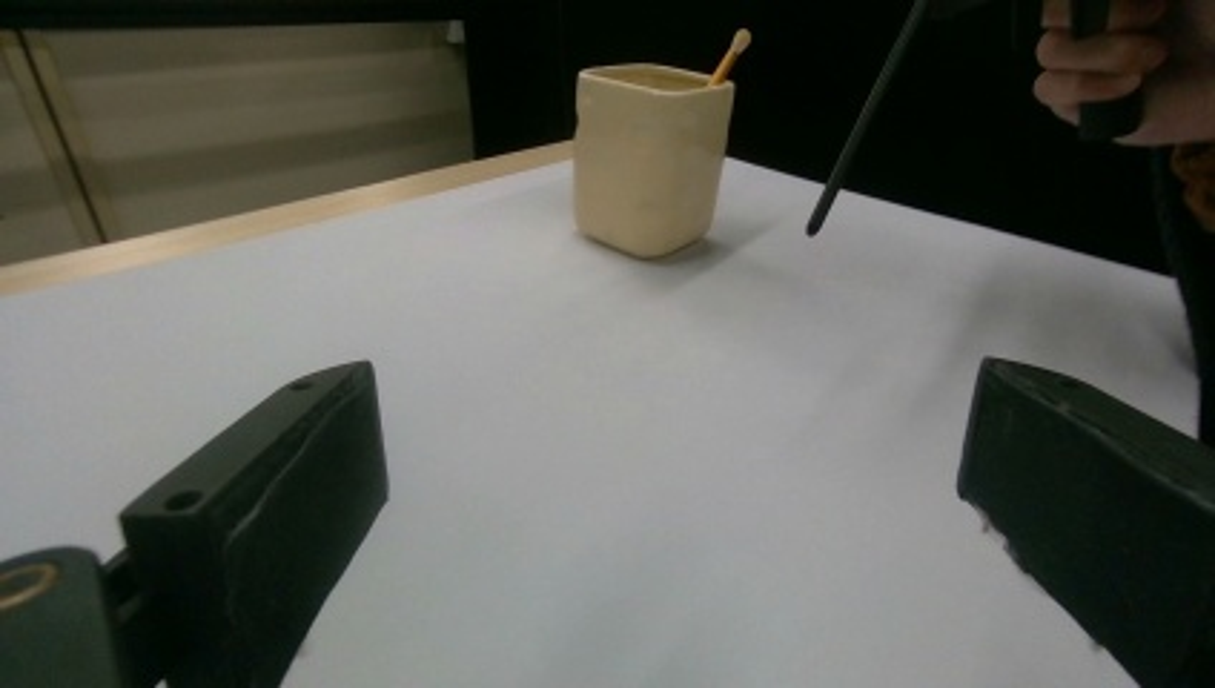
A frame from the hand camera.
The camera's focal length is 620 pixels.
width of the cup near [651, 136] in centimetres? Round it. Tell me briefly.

My estimate is 10 cm.

